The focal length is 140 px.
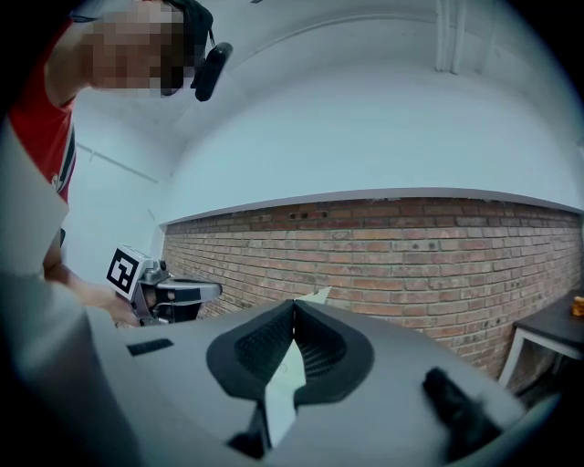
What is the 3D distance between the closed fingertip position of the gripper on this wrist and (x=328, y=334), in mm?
50

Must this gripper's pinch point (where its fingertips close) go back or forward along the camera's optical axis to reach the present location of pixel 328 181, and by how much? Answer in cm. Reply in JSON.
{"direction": "forward", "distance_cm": 52.0}

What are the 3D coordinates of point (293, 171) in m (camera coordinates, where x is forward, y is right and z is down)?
(0.728, -0.014, -0.350)

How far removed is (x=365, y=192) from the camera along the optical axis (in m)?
0.579

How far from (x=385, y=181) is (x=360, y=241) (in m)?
0.298

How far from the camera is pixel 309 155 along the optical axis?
70.8cm

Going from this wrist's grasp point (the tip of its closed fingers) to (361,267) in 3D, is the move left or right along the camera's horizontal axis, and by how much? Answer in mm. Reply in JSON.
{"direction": "right", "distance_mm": 321}

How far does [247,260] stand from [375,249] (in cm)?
77.6

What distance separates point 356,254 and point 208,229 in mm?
1269

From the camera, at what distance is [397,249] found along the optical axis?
560mm

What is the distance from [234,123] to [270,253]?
1522 mm

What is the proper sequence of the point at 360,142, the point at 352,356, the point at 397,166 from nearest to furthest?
the point at 352,356 → the point at 397,166 → the point at 360,142

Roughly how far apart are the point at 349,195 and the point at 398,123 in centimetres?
53.2

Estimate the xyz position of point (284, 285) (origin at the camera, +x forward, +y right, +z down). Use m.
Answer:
(0.754, -0.066, 0.292)

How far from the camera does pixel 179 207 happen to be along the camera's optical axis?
1347 millimetres

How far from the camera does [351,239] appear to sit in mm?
662

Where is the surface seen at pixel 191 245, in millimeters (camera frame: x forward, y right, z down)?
(1283, -1136, 132)

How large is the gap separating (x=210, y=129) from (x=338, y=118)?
2.008m

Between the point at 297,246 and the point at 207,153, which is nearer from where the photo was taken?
the point at 297,246

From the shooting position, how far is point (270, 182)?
30.63 inches

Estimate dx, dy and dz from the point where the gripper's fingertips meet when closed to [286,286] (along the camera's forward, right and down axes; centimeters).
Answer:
(64.1, -4.9, 24.8)

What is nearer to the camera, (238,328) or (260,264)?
(238,328)

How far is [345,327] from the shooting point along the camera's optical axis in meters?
0.061

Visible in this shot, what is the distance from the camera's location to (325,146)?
0.681 metres

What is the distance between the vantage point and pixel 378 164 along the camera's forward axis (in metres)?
0.543

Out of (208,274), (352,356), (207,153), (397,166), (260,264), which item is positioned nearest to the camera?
(352,356)

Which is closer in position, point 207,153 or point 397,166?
point 397,166
